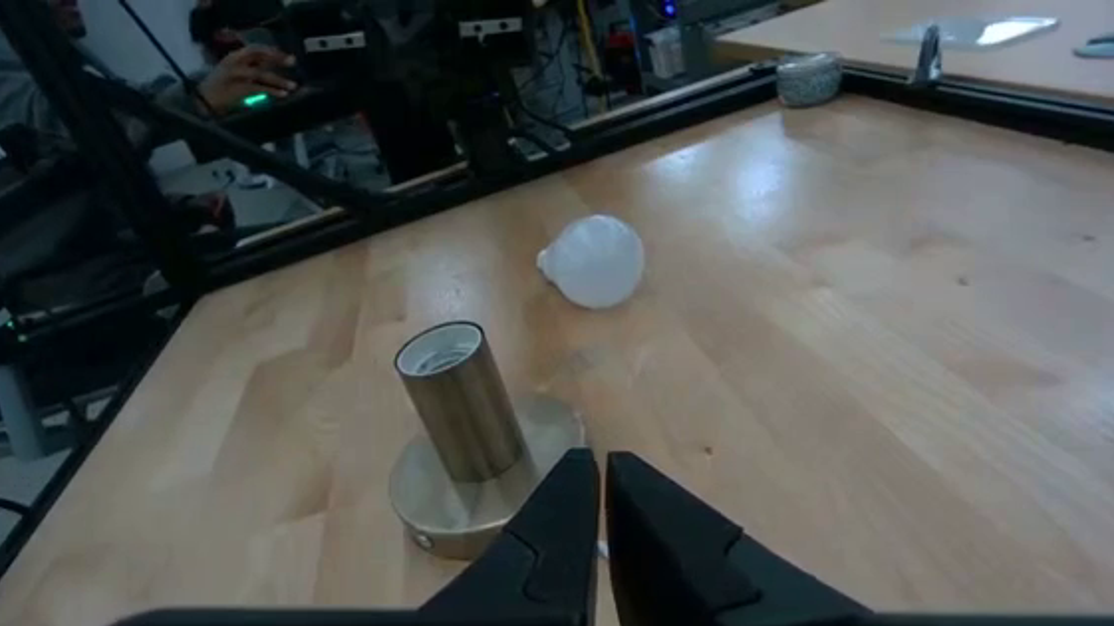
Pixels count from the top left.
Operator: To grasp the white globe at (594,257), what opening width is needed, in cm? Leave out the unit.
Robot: 5.9
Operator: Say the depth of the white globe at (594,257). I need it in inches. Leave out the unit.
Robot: 16.0
